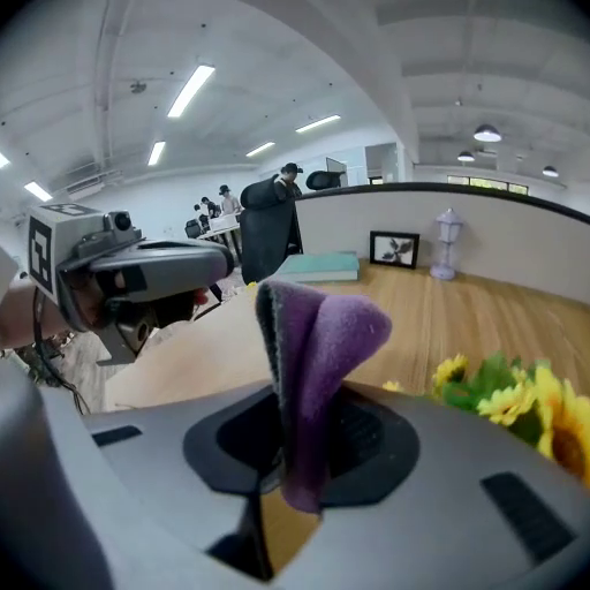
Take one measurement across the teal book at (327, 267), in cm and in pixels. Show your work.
True span ≈ 24.3 cm
Edges: (279, 269), (358, 266)
Span in pixels = √((358 - 279)² + (269 - 266)²) = 79 px
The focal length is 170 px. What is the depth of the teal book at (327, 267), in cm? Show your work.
Depth = focal length × true span / span in pixels = 170 × 24.3 / 79 = 52.3 cm
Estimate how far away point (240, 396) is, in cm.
7.3
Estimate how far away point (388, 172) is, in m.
3.710
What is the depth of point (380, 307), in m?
0.359
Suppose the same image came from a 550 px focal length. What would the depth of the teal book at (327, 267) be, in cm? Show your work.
Depth = focal length × true span / span in pixels = 550 × 24.3 / 79 = 169.2 cm
